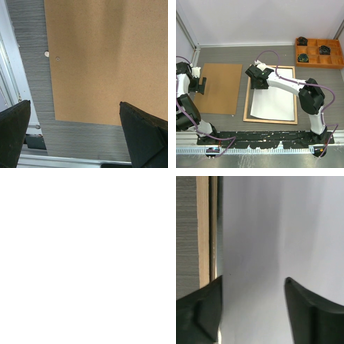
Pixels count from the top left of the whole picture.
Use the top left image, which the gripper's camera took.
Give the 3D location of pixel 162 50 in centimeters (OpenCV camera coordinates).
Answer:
(9.8, -4.2, 19.3)

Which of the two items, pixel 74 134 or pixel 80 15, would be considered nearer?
pixel 80 15

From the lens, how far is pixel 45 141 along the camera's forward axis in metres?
0.314

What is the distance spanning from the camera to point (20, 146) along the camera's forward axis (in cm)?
12.0

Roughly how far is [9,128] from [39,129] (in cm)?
23.6

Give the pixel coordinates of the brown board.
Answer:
[139,52]

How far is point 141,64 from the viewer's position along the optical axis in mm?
204

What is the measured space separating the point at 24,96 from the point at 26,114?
0.153 meters

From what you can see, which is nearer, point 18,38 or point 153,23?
point 153,23

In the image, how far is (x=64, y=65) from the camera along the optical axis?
21.4 cm

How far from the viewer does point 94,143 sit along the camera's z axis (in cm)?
30.3

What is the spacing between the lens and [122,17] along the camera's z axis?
0.175 meters

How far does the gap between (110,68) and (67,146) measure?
199 millimetres

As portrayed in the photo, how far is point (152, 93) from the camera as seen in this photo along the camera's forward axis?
0.228 m

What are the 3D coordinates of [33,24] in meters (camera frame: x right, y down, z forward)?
(-0.063, -0.074, 0.187)

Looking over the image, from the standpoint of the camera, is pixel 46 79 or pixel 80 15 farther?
pixel 46 79

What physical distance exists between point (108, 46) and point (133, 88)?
0.075 m

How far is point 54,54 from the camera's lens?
0.674ft
